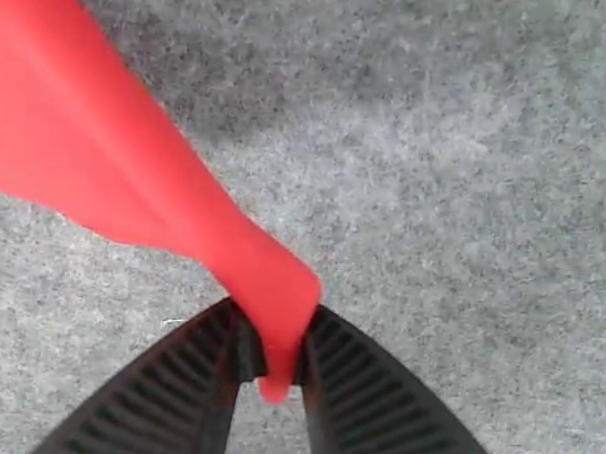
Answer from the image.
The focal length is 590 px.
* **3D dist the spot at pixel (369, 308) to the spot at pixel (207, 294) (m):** 0.062
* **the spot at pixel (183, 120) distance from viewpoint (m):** 0.201
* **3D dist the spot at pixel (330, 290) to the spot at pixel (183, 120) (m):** 0.083
